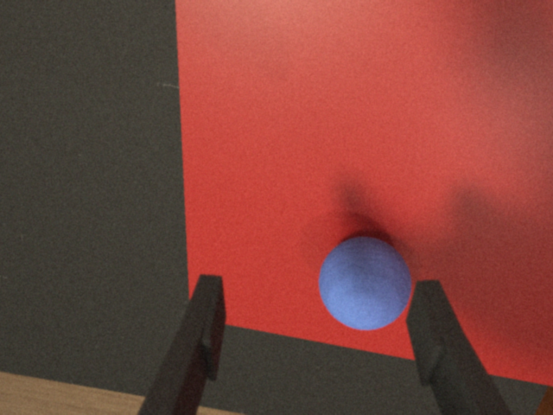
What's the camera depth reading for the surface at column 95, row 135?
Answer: 32.2 cm
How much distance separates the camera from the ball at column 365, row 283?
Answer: 27.0 cm
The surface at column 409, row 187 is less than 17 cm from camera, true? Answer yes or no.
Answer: no
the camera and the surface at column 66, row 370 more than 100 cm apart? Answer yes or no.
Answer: no
